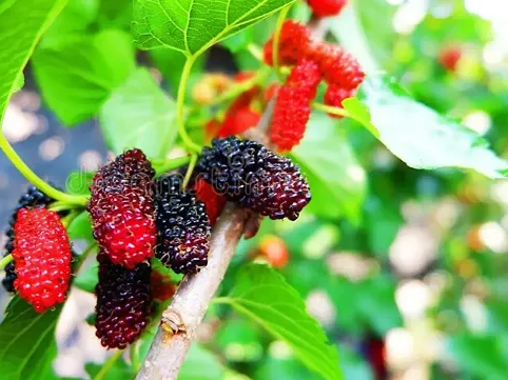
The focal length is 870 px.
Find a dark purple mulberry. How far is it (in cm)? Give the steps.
Position in the image: (124, 208)
Endpoints: (123, 153), (127, 267)
Span in pixels = √((127 - 123)² + (267 - 153)²) = 114 px
Actual span ≈ 2.4 cm
Distance = focal length · actual span / span in pixels = 870 · 2.4 / 114 = 18.3 cm
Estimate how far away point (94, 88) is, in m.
0.299
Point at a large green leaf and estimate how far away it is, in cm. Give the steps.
Position in the image: (419, 132)
Endpoints: (350, 98), (506, 174)
Span in pixels = √((506 - 350)² + (174 - 98)²) = 174 px
Actual span ≈ 3.9 cm
Distance = focal length · actual span / span in pixels = 870 · 3.9 / 174 = 19.5 cm
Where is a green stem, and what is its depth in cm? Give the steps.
Position in the image: (182, 106)
Endpoints: (188, 57), (188, 150)
Span in pixels = 150 - 57 = 93 px
Actual span ≈ 2.2 cm
Distance = focal length · actual span / span in pixels = 870 · 2.2 / 93 = 20.6 cm
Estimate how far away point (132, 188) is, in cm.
18.2
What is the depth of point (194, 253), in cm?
17.5
